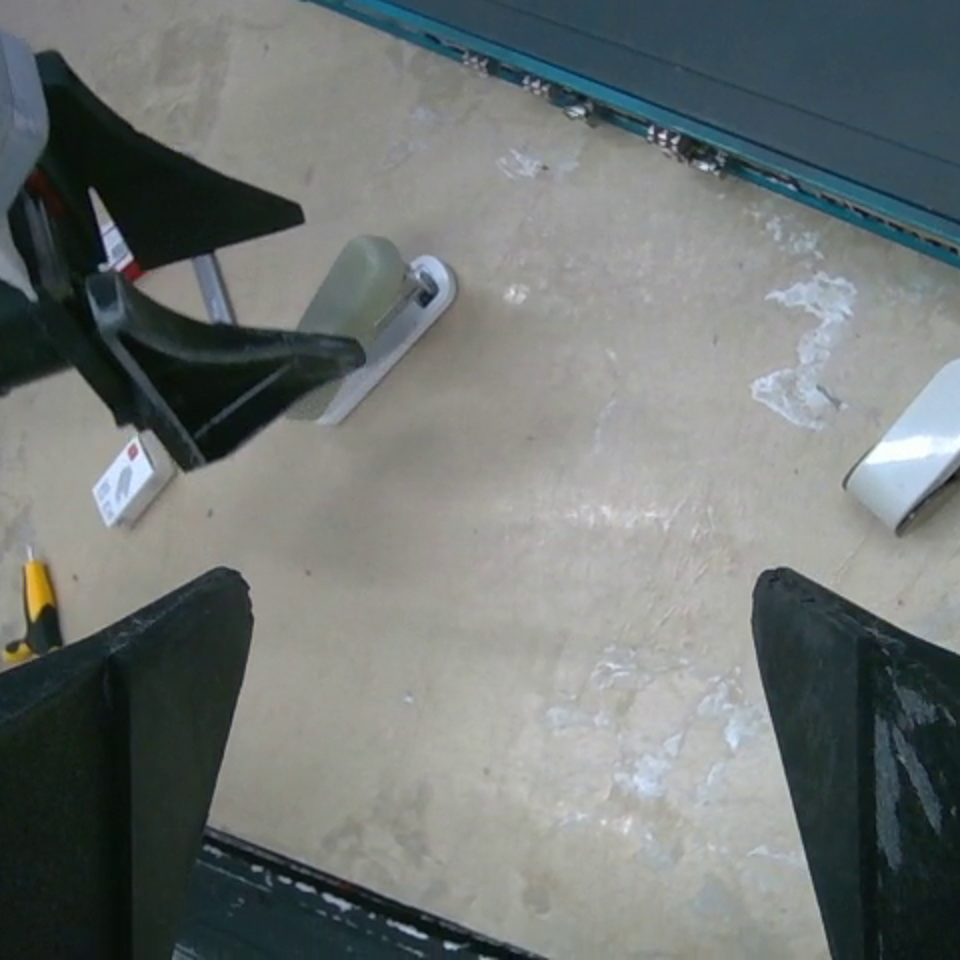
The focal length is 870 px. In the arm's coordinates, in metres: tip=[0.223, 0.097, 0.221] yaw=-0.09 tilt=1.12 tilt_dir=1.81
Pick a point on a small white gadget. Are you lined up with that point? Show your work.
Small white gadget: pixel (935, 441)
Going straight down, the gripper lands at: (814, 593)
Offset right in the image ~ 0.049 m
Offset up in the image ~ 0.047 m
Image right, in the arm's axes = (cos(yaw), sin(yaw)) = (cos(-0.09), sin(-0.09)) = (0.996, -0.090)
Image up, in the arm's axes = (-sin(yaw), cos(yaw)) = (0.090, 0.996)
Move = offset right * image right + offset up * image up = 0.049 * (0.996, -0.090) + 0.047 * (0.090, 0.996) = (0.053, 0.042) m
New position = tip + move = (0.223, 0.097) + (0.053, 0.042) = (0.276, 0.139) m
Distance to move = sqrt(0.053**2 + 0.042**2) = 0.068 m
Lined up (within 0.02 m)? 0.068 >= 0.02, so no
